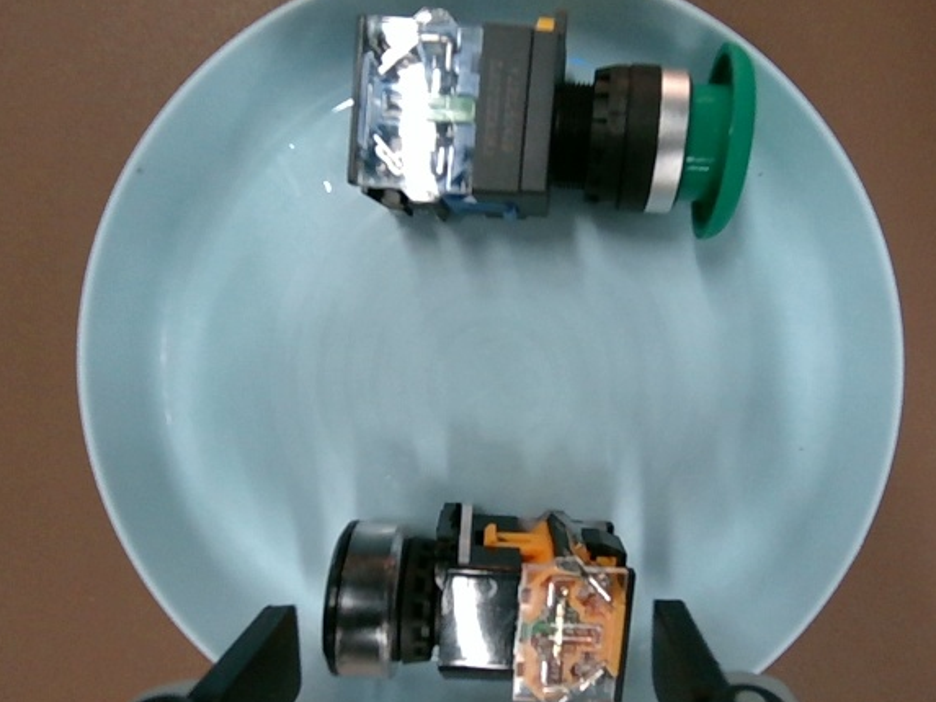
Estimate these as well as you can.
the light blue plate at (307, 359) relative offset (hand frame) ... left 4.3 centimetres, up 6.7 centimetres, forward 0.1 centimetres
